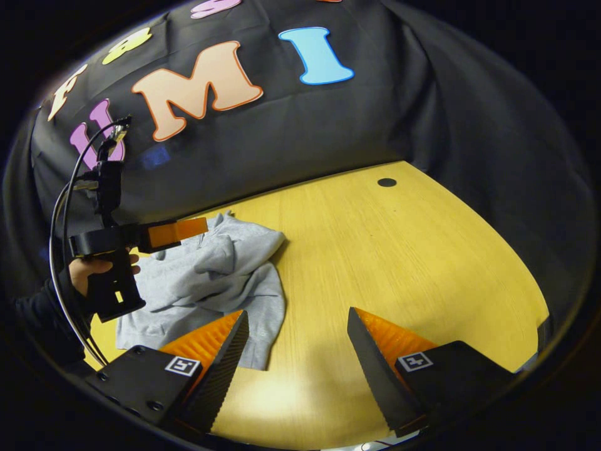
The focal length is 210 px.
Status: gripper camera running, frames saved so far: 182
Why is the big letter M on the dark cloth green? It's orange, not green.
Can you tell how much farther the camera is from the spot at <399, 127> than from the spot at <297, 80>? In cm, please. Reply in plain English. The spot at <399, 127> is farther by 10.5 centimeters.
how much further is the spot at <327, 151> than the garment located at <241, 272> from the cam
In cm, please. Reply in plain English. I'd say 27.9 centimeters.
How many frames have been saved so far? 182 frames.
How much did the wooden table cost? I can't tell the table's price from a photo.
In this image, which is closer: the spot at <255, 350> or the spot at <283, 168>? Reply in plain English. The spot at <255, 350> is closer.
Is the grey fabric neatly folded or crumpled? Crumpled.
